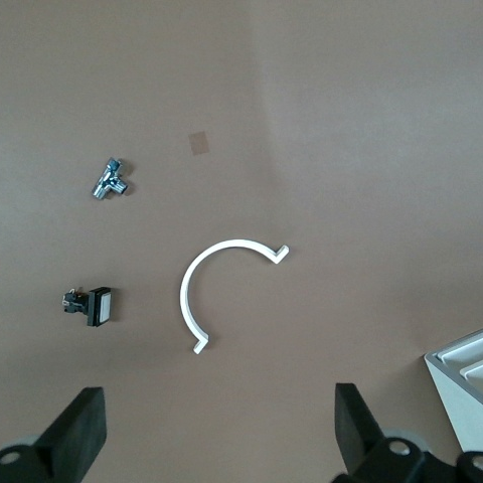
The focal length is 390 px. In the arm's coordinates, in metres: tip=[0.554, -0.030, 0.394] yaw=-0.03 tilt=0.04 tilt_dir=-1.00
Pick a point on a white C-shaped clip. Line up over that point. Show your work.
White C-shaped clip: pixel (276, 257)
Going straight down, the gripper lands at: (233, 255)
Offset right in the picture ≈ 0.060 m
Offset up in the picture ≈ -0.001 m
Picture right, in the arm's axes = (cos(yaw), sin(yaw)) = (cos(-0.03), sin(-0.03)) = (1.000, -0.030)
Picture up, in the arm's axes = (-sin(yaw), cos(yaw)) = (0.030, 1.000)
Move = offset right × picture right + offset up × picture up = 0.060 × (1.000, -0.030) + (-0.001) × (0.030, 1.000) = (0.060, -0.003) m
New position = tip + move = (0.554, -0.030) + (0.060, -0.003) = (0.614, -0.033) m
Length of the move = √(0.060² + (-0.003)²) = 0.060 m
Lined up before the move (within 0.02 m)? 0.060 ≥ 0.02, so no
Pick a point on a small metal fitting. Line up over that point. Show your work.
Small metal fitting: pixel (110, 180)
Going straight down, the gripper lands at: (233, 255)
Offset right in the picture ≈ -0.166 m
Offset up in the picture ≈ 0.110 m
Picture right, in the arm's axes = (cos(yaw), sin(yaw)) = (cos(-0.03), sin(-0.03)) = (1.000, -0.030)
Picture up, in the arm's axes = (-sin(yaw), cos(yaw)) = (0.030, 1.000)
Move = offset right × picture right + offset up × picture up = -0.166 × (1.000, -0.030) + 0.110 × (0.030, 1.000) = (-0.163, 0.115) m
New position = tip + move = (0.554, -0.030) + (-0.163, 0.115) = (0.391, 0.085) m
Length of the move = √((-0.163)² + 0.115²) = 0.199 m
Lined up before the move (within 0.02 m)? 0.199 ≥ 0.02, so no
